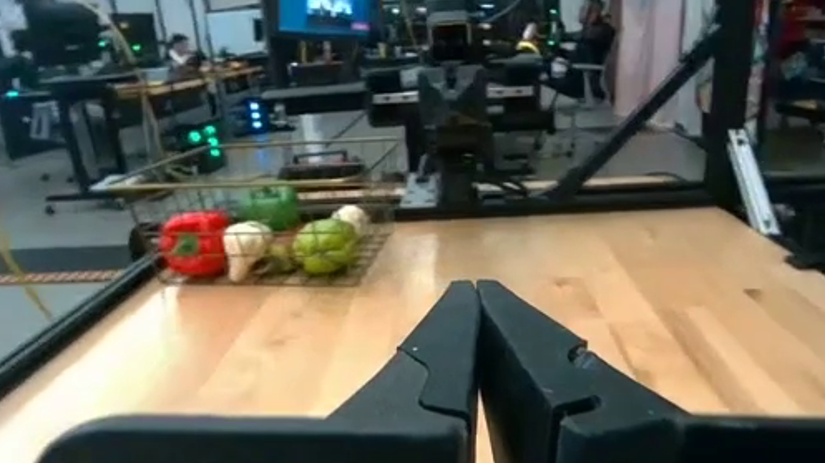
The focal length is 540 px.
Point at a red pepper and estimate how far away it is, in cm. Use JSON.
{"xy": [193, 233], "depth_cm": 60.1}
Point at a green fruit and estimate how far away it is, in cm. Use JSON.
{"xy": [326, 241], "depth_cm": 58.6}
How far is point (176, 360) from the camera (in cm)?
45.8
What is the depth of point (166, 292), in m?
0.588
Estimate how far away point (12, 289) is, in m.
2.794
